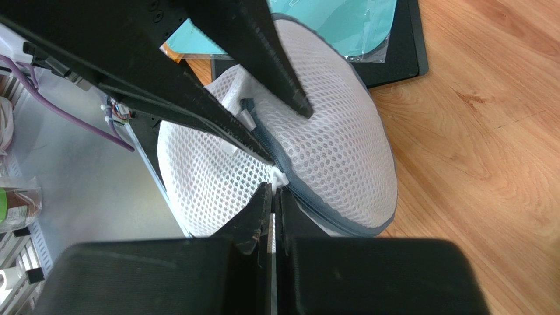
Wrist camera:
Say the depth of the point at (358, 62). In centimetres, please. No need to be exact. 29 centimetres
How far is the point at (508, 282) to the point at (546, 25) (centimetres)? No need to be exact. 21 centimetres
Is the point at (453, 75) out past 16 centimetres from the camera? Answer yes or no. yes
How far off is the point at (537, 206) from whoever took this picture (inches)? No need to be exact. 9 inches
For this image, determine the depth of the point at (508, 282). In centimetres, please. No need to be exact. 23 centimetres
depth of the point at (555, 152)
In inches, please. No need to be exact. 9 inches
